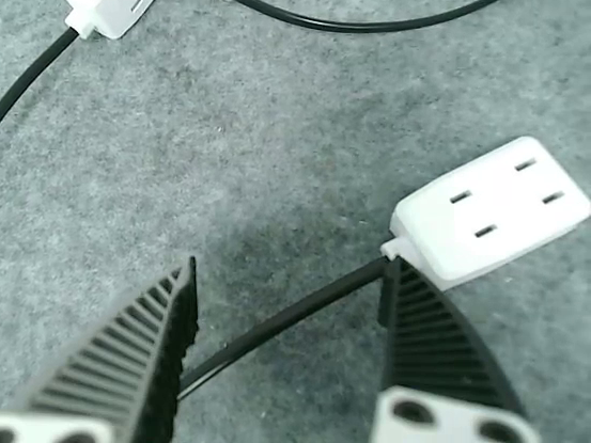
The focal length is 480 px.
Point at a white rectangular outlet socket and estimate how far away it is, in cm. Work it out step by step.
Position in the image: (490, 210)
Edges: (456, 168), (505, 264)
Span in the image = √((505 − 456)² + (264 − 168)²) = 108 px
Actual span ≈ 2.9 cm
Distance = focal length × actual span ÷ span in the image = 480 × 2.9 ÷ 108 = 12.9 cm
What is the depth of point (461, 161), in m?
0.15
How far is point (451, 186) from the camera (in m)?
0.14
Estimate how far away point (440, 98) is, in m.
0.16
